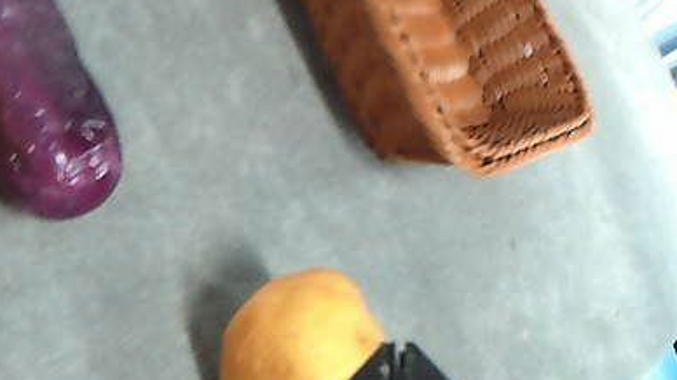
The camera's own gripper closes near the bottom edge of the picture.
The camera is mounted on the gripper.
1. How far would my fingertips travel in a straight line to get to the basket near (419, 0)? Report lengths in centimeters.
38.2 centimeters
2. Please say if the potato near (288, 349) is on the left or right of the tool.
left
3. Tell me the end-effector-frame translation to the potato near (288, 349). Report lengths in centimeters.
left 3.5 centimeters, down 6.1 centimeters, forward 11.0 centimeters
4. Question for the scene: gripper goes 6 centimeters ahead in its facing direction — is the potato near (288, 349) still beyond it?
yep
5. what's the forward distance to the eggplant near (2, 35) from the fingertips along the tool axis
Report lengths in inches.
4.9 inches
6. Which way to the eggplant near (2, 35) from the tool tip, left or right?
left
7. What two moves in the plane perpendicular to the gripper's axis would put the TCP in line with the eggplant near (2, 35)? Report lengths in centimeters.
left 11.7 centimeters, up 3.8 centimeters
